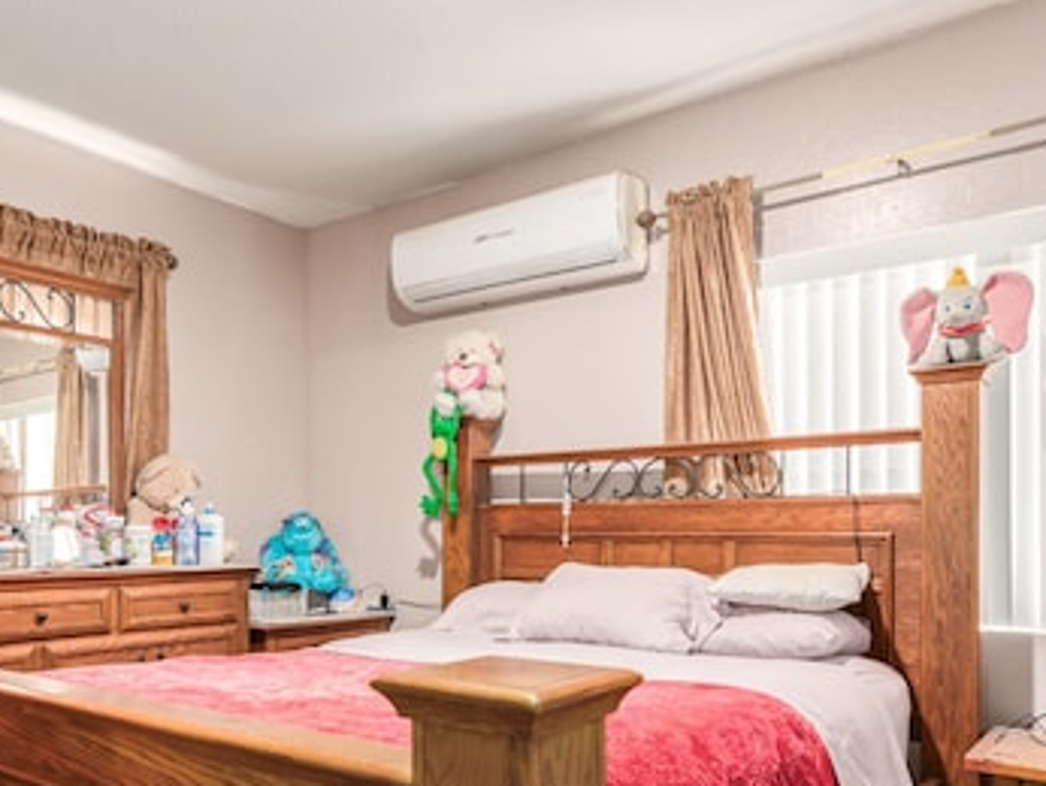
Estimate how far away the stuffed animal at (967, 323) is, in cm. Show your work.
Edges: (899, 315), (1032, 315)
Real size ≈ 35.6 cm
Apparent size = 1032 - 899 = 133 px
Focal length ≈ 950 px
Distance = focal length * real size / apparent size = 950 * 35.6 / 133 = 254.3 cm
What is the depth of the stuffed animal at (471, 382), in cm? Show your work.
Edges: (475, 331), (475, 421)
Real size ≈ 34.5 cm
Apparent size = 421 - 331 = 90 px
Distance = focal length * real size / apparent size = 950 * 34.5 / 90 = 364.2 cm
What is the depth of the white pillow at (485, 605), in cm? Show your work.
Edges: (430, 626), (539, 584)
Real size ≈ 39.4 cm
Apparent size = sqrt((539 - 430)^2 + (626 - 584)^2) = 117 px
Distance = focal length * real size / apparent size = 950 * 39.4 / 117 = 319.9 cm
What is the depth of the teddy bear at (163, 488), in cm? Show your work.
Edges: (132, 488), (201, 488)
Real size ≈ 26.5 cm
Apparent size = 201 - 132 = 69 px
Distance = focal length * real size / apparent size = 950 * 26.5 / 69 = 364.9 cm
